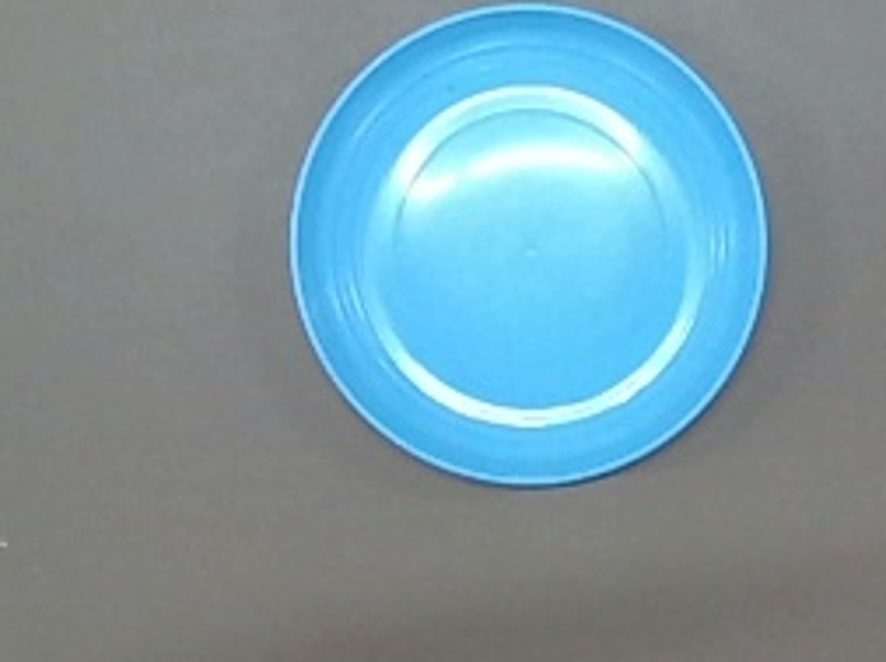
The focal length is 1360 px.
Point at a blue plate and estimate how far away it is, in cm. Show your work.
Location: (527, 222)
Edges: (360, 413), (695, 78)
Apparent span = √((695 − 360)² + (413 − 78)²) = 474 px
Actual span ≈ 19.8 cm
Distance = focal length × actual span ÷ apparent span = 1360 × 19.8 ÷ 474 = 56.8 cm
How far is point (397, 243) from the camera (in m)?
0.584
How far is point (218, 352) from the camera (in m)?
0.597
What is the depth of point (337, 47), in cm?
58.0
